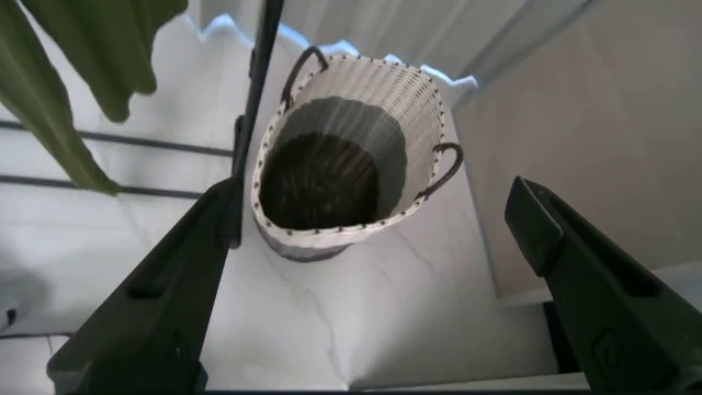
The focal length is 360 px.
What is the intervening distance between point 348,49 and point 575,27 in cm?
73.9

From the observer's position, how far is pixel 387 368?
3.211 ft

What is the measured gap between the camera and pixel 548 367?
117.9cm

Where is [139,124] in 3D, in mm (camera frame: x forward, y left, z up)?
(977, 578, 203)

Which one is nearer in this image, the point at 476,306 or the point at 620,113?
the point at 620,113

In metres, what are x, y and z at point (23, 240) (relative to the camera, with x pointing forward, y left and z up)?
(0.791, 0.734, -0.098)

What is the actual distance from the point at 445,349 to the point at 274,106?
927 millimetres

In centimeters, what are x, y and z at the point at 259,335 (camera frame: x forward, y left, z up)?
(89.4, 22.4, -34.9)

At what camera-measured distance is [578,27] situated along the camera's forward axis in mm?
1031

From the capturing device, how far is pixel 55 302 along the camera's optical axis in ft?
2.54

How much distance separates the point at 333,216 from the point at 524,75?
2.623 feet

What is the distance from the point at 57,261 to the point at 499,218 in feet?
4.15

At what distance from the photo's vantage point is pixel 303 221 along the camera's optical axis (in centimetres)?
103.6

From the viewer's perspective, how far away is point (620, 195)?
90.9 centimetres

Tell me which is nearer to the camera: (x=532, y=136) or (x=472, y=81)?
(x=532, y=136)

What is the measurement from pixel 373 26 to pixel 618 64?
737 millimetres

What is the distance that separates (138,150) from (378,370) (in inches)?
34.82

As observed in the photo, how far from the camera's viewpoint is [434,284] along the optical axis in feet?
3.69

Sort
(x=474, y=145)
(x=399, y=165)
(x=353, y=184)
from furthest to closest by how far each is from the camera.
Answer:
(x=474, y=145) → (x=353, y=184) → (x=399, y=165)

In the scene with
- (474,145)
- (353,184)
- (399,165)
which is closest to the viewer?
(399,165)

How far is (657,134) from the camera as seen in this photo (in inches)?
33.39

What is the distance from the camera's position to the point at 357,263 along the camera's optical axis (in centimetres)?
105.7

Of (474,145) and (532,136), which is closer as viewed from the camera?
(532,136)
